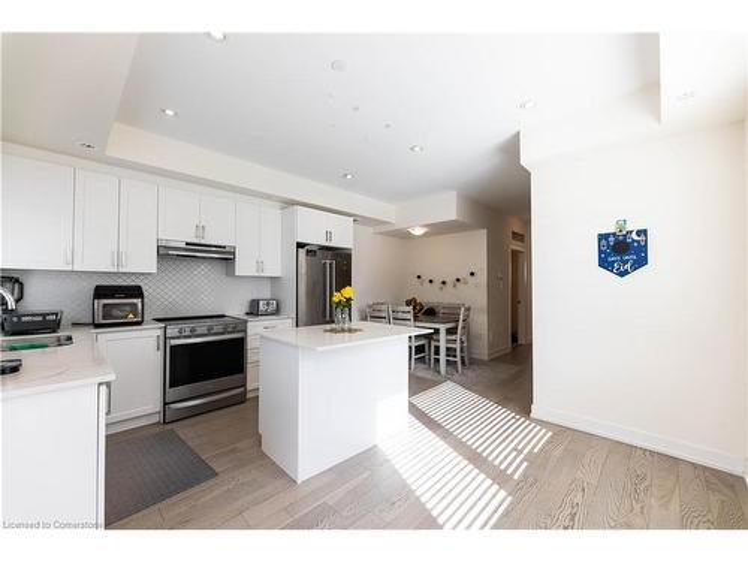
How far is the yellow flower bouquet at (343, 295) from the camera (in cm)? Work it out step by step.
Edge pixels: (332, 296), (354, 296)
Real span: about 17.4 cm
Apparent span = 354 - 332 = 22 px
Focal length: about 300 px
Distance from the camera = focal length * real span / apparent span = 300 * 17.4 / 22 = 237.3 cm
